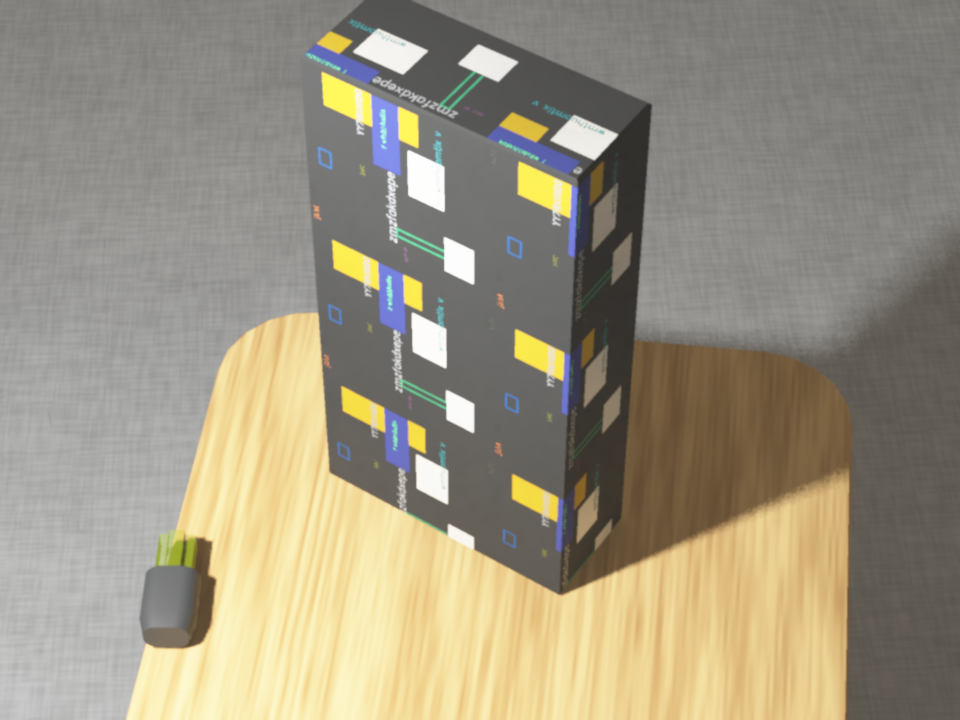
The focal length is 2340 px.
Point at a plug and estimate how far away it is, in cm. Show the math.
Position in the image: (171, 592)
Edges: (144, 585), (199, 592)
Size in pixels = √((199 - 144)² + (592 - 585)²) = 55 px
Actual size ≈ 1.7 cm
Distance = focal length · actual size / size in pixels = 2340 · 1.7 / 55 = 72.3 cm
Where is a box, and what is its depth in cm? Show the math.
Position in the image: (475, 281)
Edges: (316, 284), (636, 308)
Size in pixels = √((636 - 316)² + (308 - 284)²) = 321 px
Actual size ≈ 9.9 cm
Distance = focal length · actual size / size in pixels = 2340 · 9.9 / 321 = 72.2 cm
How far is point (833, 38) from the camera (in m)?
1.253
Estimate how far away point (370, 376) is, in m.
0.728
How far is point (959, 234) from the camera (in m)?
1.152
